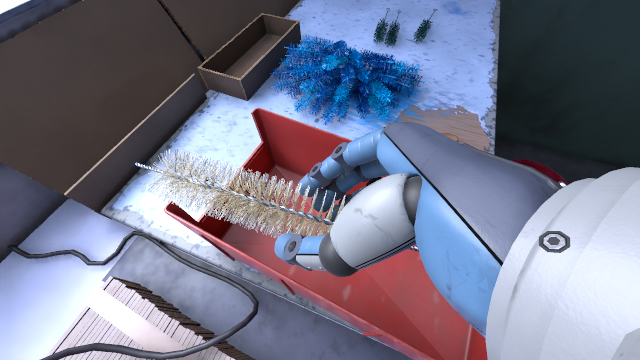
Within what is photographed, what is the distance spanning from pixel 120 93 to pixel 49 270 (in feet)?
0.891

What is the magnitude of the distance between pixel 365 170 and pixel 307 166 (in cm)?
18.7

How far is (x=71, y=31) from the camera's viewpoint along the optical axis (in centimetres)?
33.8

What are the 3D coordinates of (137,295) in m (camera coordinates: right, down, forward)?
(-0.198, 0.125, 0.267)

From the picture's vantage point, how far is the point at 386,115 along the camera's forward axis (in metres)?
0.429

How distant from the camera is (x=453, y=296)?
0.201ft

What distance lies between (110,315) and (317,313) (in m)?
0.220

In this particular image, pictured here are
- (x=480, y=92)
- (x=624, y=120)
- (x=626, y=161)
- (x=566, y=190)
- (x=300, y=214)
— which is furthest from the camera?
(x=626, y=161)

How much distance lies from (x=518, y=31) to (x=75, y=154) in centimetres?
142.7

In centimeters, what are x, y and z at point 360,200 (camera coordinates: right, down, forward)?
(1.4, 0.7, 8.6)

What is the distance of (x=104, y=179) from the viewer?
13.52 inches

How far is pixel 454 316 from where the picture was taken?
0.260 metres

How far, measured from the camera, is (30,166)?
0.319m

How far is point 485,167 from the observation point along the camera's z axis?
0.065m

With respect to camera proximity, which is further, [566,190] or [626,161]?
[626,161]

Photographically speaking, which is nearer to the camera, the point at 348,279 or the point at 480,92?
the point at 348,279

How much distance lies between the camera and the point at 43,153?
0.327 metres

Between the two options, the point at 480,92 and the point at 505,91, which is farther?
the point at 505,91

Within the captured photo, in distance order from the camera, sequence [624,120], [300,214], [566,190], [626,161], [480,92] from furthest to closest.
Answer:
[626,161], [624,120], [480,92], [300,214], [566,190]

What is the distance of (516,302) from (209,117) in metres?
0.479

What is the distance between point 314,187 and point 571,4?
4.281ft

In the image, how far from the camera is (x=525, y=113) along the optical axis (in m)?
1.234

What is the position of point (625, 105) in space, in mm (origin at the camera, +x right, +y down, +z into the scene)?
(1304, -318, 1050)
